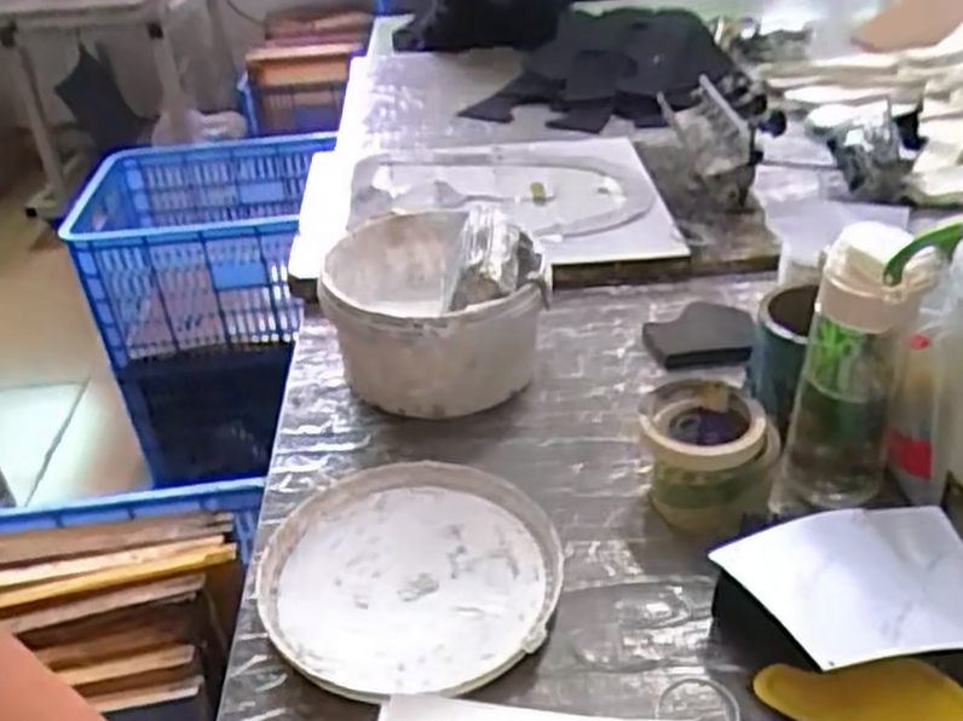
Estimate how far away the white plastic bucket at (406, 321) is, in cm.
86.9
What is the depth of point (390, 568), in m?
0.653
